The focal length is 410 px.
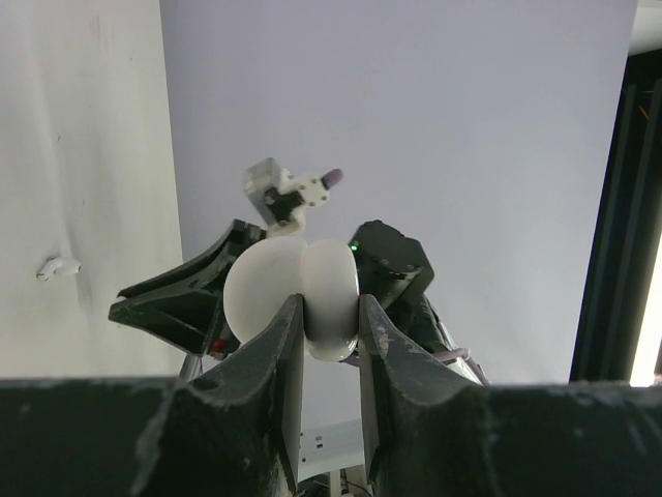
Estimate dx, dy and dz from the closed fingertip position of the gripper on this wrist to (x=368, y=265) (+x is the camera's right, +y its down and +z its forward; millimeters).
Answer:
(25, -6, 142)

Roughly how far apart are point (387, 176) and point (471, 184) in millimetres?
182

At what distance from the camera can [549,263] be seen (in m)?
0.915

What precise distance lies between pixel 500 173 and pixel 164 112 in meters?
0.648

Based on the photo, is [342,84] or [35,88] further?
[342,84]

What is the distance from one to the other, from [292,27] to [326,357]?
28.05 inches

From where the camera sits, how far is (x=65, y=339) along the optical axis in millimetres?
291

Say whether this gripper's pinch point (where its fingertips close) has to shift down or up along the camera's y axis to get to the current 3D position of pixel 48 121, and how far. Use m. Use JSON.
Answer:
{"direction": "up", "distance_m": 0.107}

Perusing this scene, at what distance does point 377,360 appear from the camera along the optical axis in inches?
3.67

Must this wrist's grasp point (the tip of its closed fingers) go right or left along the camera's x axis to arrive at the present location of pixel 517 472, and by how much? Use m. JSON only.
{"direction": "right", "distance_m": 0.018}

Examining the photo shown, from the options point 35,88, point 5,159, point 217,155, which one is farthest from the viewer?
point 217,155

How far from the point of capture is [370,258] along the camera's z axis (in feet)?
0.945

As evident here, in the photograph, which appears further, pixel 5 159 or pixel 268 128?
pixel 268 128

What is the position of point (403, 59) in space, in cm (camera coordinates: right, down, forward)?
(12.5, -35.3, 75.3)

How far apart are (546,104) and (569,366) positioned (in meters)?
0.633

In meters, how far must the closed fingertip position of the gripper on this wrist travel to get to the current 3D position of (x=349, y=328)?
0.014

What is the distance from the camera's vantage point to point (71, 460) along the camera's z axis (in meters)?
0.030

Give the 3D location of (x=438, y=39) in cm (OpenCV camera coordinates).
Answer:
(19.0, -39.1, 75.5)

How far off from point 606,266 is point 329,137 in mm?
1917

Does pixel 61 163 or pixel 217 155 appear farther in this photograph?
pixel 217 155

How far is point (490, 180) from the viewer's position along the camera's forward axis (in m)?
0.841

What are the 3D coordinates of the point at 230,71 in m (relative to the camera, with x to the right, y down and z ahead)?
(-0.190, -0.310, 0.708)

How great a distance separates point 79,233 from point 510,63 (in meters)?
0.802

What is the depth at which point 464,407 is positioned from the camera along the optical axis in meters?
0.041

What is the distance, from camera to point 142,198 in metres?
0.489

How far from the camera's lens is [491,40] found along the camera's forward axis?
77.2cm

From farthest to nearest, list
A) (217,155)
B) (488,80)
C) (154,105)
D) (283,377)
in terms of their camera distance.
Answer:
1. (488,80)
2. (217,155)
3. (154,105)
4. (283,377)
